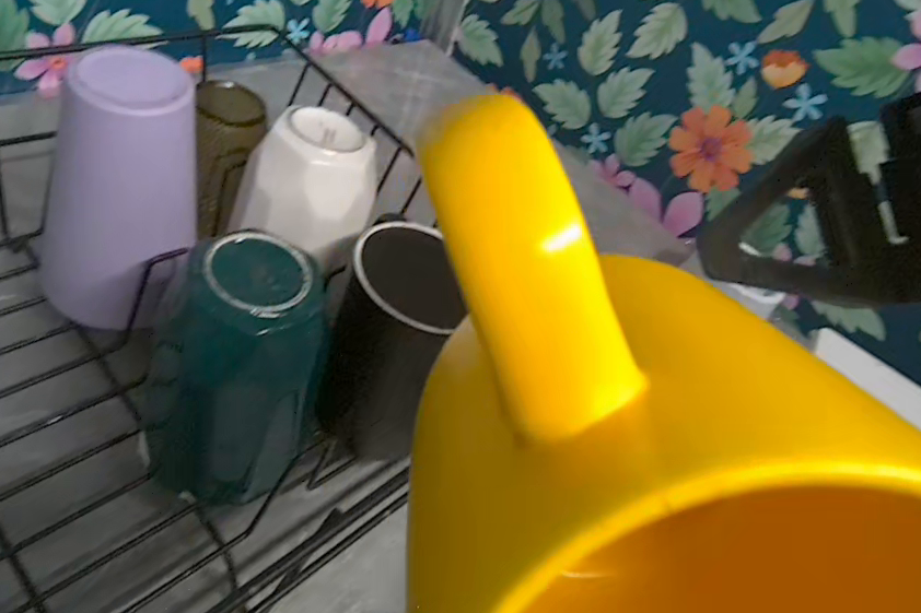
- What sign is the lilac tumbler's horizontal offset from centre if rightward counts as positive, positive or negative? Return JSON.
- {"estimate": "negative"}
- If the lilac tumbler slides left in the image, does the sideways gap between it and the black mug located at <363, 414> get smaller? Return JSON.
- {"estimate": "no"}
